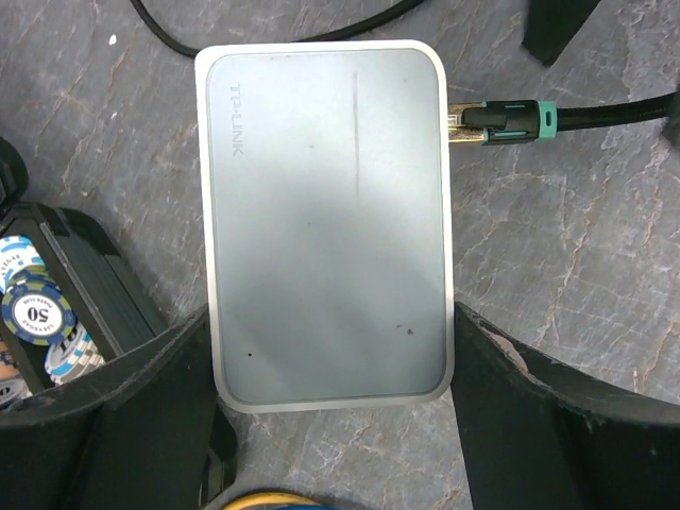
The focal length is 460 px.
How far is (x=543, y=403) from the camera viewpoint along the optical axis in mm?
78

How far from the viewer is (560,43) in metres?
0.153

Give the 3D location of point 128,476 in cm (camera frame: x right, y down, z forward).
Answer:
(-3.7, 3.9, 7.9)

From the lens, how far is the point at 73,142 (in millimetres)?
334

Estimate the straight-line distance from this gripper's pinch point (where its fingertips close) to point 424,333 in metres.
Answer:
0.032

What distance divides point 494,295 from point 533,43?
0.124 metres

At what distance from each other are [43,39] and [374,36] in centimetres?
26.6

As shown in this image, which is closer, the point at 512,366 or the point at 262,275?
the point at 512,366

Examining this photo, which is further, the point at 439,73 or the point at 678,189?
the point at 678,189

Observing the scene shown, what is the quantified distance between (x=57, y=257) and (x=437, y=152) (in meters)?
0.235

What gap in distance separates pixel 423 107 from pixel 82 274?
0.732ft

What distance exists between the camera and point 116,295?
10.73 inches

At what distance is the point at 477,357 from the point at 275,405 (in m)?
0.058

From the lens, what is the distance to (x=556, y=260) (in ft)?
0.736

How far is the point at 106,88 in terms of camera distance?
1.070ft

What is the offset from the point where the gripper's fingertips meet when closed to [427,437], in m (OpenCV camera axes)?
(0.048, 0.077, 0.091)

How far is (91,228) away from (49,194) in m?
0.072

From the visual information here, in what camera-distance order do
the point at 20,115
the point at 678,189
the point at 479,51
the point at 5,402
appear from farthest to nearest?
the point at 20,115
the point at 5,402
the point at 479,51
the point at 678,189

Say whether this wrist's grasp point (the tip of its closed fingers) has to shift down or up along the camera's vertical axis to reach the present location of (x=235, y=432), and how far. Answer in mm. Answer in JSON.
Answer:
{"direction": "down", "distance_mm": 87}

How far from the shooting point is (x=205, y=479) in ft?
0.761

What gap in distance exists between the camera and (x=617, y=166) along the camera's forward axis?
21.8cm

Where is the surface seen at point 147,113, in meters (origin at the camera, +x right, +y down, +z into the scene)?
(-0.132, -0.097, 0.313)

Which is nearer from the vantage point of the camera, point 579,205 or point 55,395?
point 55,395

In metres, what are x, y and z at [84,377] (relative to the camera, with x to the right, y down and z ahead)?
(-0.050, 0.024, 0.089)

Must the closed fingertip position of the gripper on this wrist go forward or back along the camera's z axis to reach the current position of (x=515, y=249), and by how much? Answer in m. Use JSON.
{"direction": "forward", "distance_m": 0.082}

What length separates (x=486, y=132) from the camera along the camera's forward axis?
0.136 metres

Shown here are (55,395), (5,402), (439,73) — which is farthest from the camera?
(5,402)
